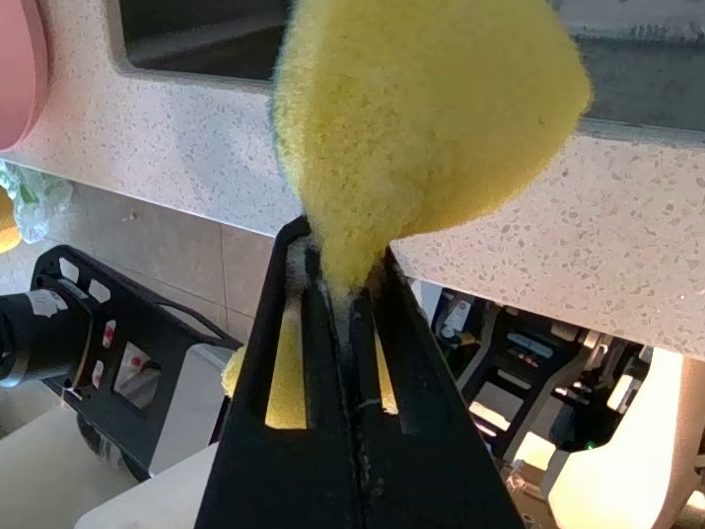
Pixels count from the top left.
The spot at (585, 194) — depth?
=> 12.6 inches
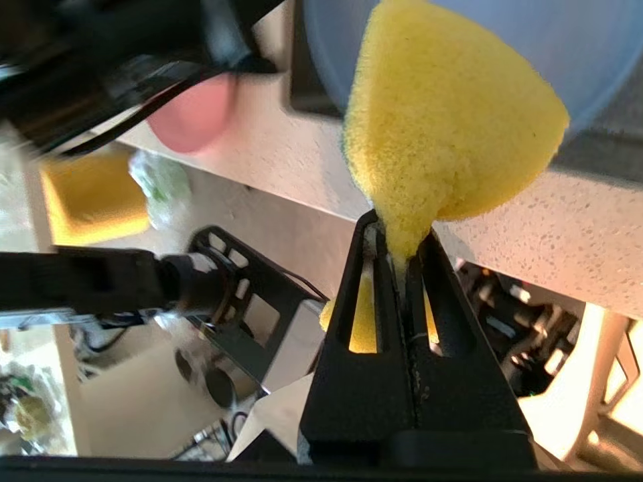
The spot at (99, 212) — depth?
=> 82.1 inches
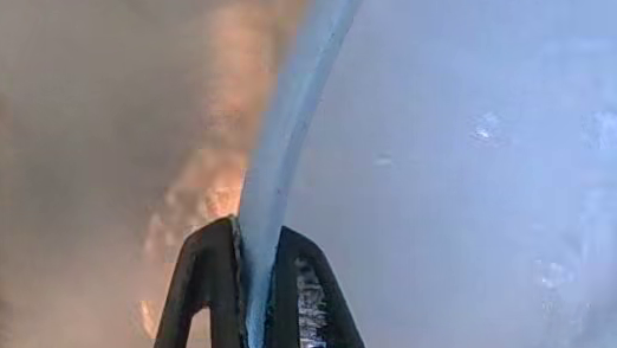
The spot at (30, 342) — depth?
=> 15.9 inches
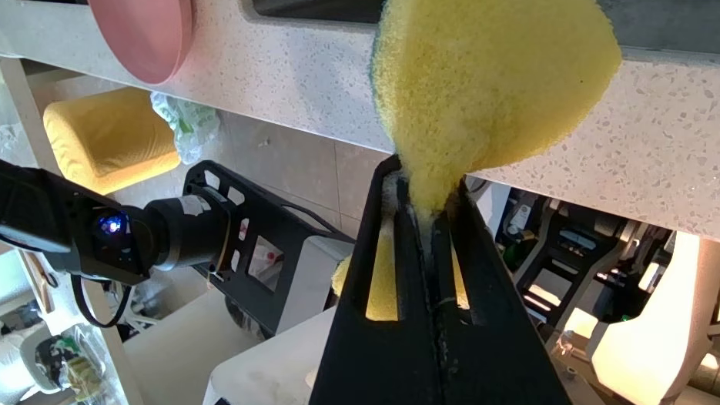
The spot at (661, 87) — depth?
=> 10.7 inches
